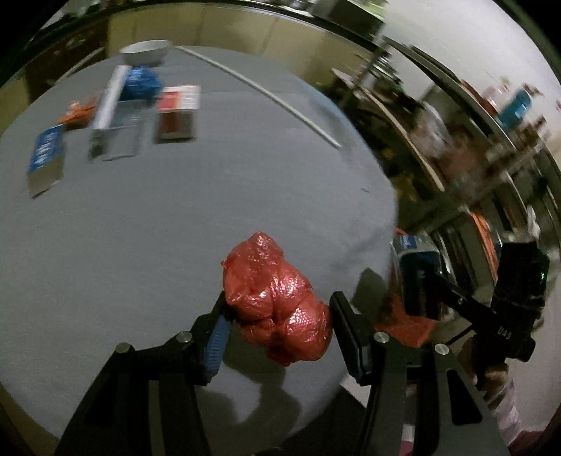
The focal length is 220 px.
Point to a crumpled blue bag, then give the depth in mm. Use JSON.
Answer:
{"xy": [143, 82], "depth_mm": 206}

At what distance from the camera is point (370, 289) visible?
0.241 meters

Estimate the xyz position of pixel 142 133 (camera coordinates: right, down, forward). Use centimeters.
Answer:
(-18.7, -14.6, 22.3)

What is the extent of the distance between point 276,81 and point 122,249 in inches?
18.62

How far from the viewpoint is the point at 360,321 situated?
0.086 m

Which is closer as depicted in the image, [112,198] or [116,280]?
[116,280]

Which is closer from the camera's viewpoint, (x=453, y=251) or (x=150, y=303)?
(x=150, y=303)

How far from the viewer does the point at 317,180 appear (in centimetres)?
28.9

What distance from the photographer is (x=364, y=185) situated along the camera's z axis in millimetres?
321

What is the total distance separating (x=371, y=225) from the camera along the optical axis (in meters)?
0.285

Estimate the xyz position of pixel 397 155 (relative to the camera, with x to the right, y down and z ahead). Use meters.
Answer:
(0.510, -0.370, 0.786)

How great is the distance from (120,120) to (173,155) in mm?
134

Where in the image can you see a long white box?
(110, 96)

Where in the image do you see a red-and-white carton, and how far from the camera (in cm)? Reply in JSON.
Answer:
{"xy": [177, 114], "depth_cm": 20.6}

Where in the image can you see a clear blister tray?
(122,137)

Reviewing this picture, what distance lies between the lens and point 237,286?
94 millimetres

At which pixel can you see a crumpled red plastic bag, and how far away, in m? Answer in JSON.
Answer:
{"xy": [277, 298], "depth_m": 0.097}

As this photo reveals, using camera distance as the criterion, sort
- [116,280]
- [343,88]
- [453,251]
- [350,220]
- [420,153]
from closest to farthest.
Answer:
[116,280] → [350,220] → [420,153] → [453,251] → [343,88]

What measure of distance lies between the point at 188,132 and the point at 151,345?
24.7cm

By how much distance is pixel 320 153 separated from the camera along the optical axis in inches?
12.65

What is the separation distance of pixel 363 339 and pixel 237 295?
0.186ft

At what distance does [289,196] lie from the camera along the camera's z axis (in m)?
0.258

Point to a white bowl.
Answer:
(145, 53)
